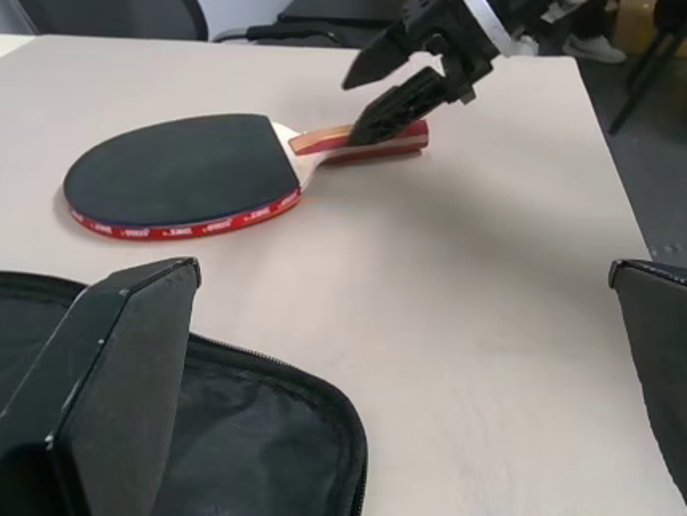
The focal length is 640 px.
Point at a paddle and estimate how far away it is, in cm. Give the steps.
Pixel: (181, 173)
Opposite edges: (65, 195), (427, 144)
Size in pixels = √((427 − 65)² + (195 − 144)²) = 366 px
Real size ≈ 24.7 cm
Depth = focal length × real size ÷ size in pixels = 640 × 24.7 ÷ 366 = 43.2 cm
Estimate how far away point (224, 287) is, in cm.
33.9
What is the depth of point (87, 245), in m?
0.371
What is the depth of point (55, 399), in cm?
6.2
